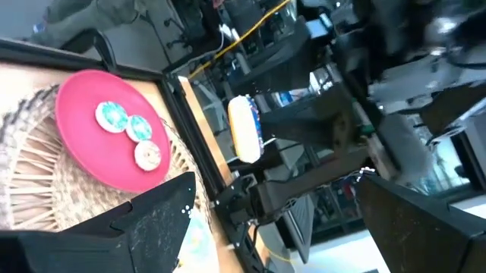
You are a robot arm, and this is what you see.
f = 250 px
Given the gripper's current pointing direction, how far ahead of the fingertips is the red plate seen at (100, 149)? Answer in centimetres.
21.9 cm

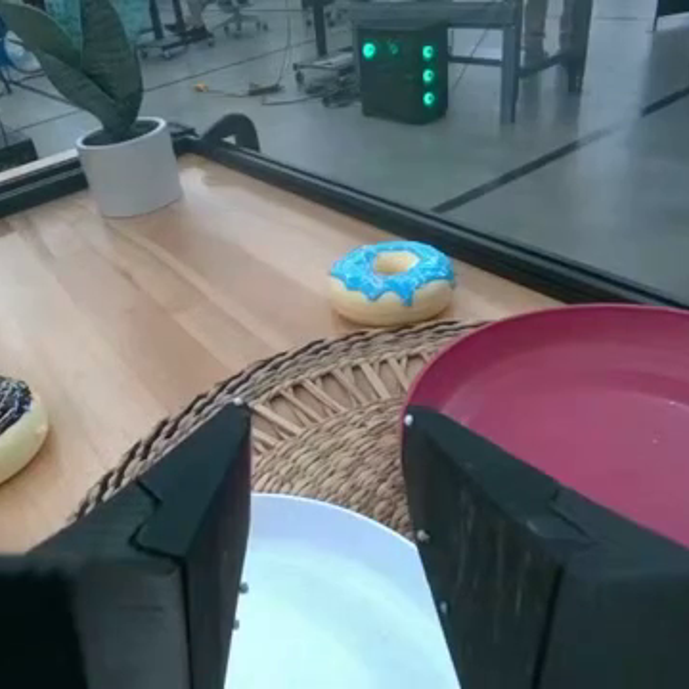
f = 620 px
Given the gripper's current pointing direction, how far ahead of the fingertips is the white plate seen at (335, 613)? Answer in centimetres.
7.5 cm

